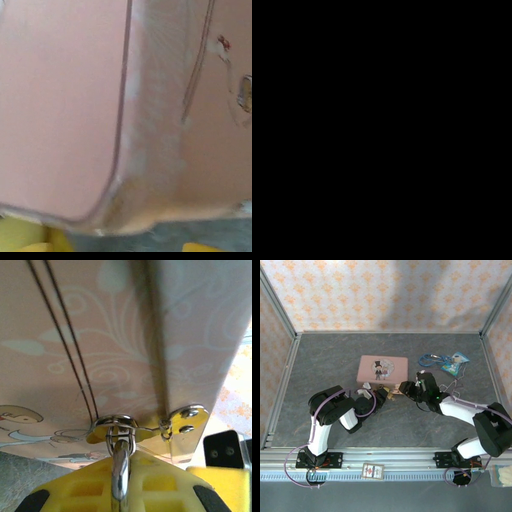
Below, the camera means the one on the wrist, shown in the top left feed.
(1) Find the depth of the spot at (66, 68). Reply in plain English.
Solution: In this image, the depth of the spot at (66, 68) is roughly 94 mm.
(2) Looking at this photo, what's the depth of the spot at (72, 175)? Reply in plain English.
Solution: The distance from the camera to the spot at (72, 175) is 83 mm.
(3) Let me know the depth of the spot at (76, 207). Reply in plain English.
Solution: The z-distance from the camera to the spot at (76, 207) is 79 mm.
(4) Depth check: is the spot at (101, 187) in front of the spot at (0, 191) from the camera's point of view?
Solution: yes
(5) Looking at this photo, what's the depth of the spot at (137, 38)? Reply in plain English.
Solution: The z-distance from the camera to the spot at (137, 38) is 78 mm.
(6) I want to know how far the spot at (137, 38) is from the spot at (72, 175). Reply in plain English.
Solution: The segment joining the spot at (137, 38) and the spot at (72, 175) has a length of 37 mm.
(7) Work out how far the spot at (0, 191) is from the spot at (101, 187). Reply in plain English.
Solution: The distance separating the spot at (0, 191) and the spot at (101, 187) is roughly 50 mm.
